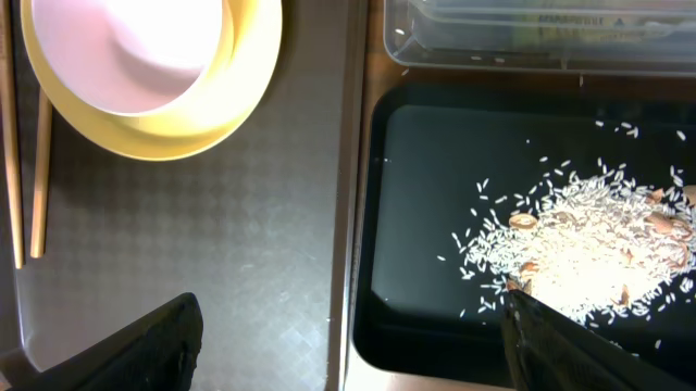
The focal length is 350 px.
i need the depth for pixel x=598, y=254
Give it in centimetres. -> Maybe 24 cm.
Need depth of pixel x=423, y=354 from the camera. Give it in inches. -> About 10 in from the camera.
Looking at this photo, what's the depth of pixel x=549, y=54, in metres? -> The depth is 0.23 m.
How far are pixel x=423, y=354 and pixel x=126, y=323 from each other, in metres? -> 0.24 m
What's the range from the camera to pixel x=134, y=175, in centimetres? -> It's roughly 27 cm from the lens.
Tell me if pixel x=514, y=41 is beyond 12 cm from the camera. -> Yep.
